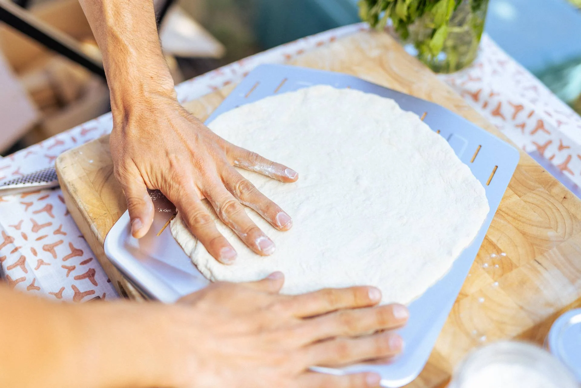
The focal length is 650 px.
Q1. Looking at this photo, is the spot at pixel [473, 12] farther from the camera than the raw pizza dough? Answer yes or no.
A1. Yes

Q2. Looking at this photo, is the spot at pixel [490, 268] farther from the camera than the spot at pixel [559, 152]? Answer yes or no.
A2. No

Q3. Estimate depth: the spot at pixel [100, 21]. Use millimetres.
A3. 642 millimetres

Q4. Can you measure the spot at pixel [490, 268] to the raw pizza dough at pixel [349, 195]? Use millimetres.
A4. 138 millimetres

